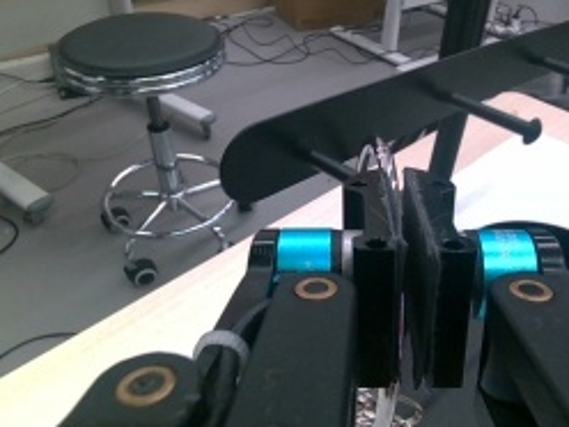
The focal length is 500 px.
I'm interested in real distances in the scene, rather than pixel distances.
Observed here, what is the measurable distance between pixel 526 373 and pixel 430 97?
137 mm

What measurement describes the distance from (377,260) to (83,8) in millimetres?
1749

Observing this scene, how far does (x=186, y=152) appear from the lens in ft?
5.34

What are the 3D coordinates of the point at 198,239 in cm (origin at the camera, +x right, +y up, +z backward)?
(-21.2, -6.6, -130.5)

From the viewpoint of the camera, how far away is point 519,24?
8.133ft

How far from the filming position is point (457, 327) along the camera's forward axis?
0.08 metres

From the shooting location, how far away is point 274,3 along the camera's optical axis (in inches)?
104.82

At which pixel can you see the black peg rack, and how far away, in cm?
[416, 106], 17.6 cm

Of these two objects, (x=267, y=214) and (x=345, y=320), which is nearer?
(x=345, y=320)

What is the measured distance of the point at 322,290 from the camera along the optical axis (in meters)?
0.07

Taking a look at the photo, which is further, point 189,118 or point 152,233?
point 189,118

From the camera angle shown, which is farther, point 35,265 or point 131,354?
point 35,265

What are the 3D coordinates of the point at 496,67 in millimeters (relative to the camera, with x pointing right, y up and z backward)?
(88, 61, -197)

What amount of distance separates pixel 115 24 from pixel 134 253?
528 millimetres

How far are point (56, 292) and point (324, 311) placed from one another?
125.2 cm

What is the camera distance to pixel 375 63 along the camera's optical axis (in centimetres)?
216.6

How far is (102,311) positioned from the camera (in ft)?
3.79

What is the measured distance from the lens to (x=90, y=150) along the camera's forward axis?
5.396ft
